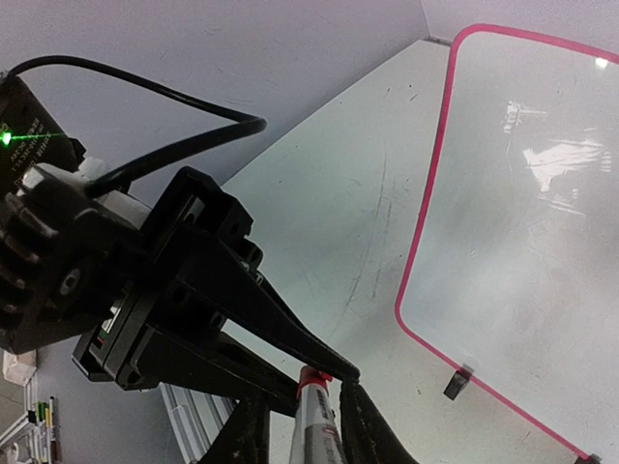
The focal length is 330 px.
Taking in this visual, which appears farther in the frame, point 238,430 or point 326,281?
point 326,281

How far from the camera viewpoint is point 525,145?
17.4 centimetres

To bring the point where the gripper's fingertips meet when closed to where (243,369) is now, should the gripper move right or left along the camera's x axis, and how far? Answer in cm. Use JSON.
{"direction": "left", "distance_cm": 2.4}

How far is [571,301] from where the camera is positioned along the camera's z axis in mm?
172

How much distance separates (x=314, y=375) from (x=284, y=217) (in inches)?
16.04

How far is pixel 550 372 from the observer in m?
0.19

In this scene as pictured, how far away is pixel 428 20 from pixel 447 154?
2.088 feet

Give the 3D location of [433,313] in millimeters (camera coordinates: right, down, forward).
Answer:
(117, 73, 276)

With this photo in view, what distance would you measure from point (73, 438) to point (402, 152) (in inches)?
29.77

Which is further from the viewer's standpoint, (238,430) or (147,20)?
(147,20)

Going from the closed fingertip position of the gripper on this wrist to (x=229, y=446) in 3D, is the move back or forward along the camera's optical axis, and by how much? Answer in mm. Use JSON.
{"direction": "back", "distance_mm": 30}

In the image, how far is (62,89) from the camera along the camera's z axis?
1.329 ft

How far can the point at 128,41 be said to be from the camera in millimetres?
421

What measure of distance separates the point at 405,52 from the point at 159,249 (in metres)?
0.72

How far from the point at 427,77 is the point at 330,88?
0.664ft

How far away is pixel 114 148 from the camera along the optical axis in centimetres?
50.6

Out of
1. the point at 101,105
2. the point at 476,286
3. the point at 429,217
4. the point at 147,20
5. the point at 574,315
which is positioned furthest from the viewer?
the point at 101,105

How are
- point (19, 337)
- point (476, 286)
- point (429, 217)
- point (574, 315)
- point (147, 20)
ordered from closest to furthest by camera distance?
point (19, 337)
point (574, 315)
point (476, 286)
point (429, 217)
point (147, 20)

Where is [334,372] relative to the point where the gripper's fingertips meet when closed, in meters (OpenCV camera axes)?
(0.010, 0.001, 0.023)

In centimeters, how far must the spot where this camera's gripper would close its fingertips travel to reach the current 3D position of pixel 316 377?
1.9

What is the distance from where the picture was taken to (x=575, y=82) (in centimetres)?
13.3

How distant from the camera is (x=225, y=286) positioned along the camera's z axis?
119mm

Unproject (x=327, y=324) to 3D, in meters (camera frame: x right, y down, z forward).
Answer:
(0.029, 0.109, 0.385)

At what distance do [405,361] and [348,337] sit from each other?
0.236 ft

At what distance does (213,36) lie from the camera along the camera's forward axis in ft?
1.59

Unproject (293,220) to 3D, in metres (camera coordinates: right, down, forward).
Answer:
(-0.014, -0.017, 0.502)

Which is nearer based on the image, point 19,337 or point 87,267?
point 19,337
